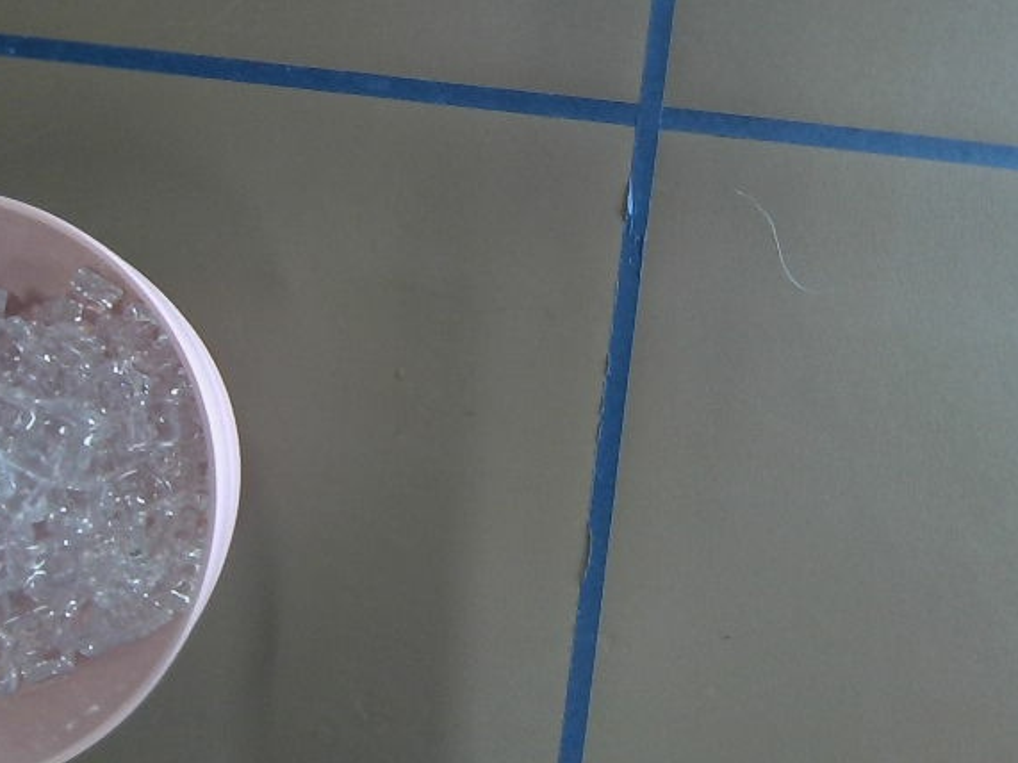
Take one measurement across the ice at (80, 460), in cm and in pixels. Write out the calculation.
True size ≈ 15.9 cm
Endpoints: (80, 271), (80, 665)
Size in the image = 665 − 271 = 394 px
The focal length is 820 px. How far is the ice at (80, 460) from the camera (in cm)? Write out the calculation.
Distance = focal length × true size / size in the image = 820 × 15.9 / 394 = 33.1 cm
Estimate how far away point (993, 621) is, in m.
0.355
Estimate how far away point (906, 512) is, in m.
0.357
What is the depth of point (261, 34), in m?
0.371
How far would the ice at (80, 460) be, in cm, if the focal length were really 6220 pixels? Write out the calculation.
Distance = focal length × true size / size in the image = 6220 × 15.9 / 394 = 251.0 cm
